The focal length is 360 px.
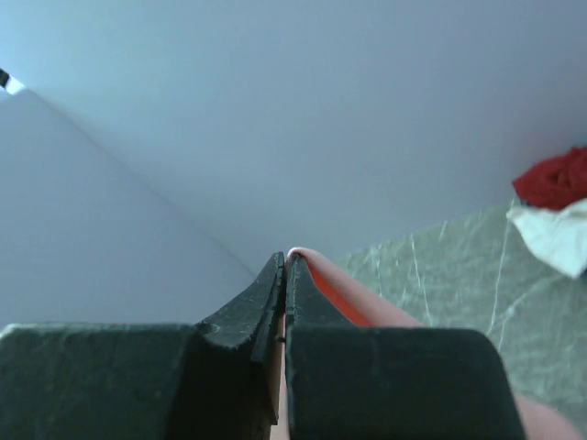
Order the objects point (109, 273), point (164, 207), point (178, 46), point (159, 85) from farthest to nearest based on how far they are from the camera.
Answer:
point (164, 207) > point (109, 273) > point (159, 85) > point (178, 46)

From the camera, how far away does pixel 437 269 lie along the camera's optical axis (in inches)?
30.78

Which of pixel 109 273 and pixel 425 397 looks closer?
pixel 425 397

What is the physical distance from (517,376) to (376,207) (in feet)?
1.52

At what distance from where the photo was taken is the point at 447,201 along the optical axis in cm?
82.5

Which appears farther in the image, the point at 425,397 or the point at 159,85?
the point at 159,85

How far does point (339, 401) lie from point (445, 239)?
2.820ft

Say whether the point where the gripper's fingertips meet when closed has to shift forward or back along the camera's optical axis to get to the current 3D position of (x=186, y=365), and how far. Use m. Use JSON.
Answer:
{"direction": "back", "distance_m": 0.115}

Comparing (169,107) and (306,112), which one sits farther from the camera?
(169,107)

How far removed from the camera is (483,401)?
2.9cm

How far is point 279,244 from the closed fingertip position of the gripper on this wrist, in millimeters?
956

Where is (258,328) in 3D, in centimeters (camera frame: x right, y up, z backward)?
(-0.9, -2.3, -7.7)

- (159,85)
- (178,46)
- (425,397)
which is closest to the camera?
(425,397)

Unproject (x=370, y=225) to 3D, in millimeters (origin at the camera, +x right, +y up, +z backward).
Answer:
(181, -20, -946)

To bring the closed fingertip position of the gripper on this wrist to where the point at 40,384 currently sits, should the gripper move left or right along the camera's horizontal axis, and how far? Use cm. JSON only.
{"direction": "left", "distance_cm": 1.7}

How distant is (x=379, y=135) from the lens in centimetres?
75.1

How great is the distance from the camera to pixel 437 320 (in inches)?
27.52

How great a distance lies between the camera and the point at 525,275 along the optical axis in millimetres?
641

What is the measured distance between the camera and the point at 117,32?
2.414 feet

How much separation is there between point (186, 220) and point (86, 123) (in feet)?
1.25

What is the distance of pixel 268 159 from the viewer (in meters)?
0.88

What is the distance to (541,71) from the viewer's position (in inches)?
23.15

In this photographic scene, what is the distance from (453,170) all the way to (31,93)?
1038 mm

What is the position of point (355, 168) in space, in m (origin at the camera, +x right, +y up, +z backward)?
(0.125, 0.115, -0.826)

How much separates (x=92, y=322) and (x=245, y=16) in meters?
0.75

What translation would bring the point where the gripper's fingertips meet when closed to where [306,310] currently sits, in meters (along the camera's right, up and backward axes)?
(0.007, -0.004, 0.061)

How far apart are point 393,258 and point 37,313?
2.667 ft
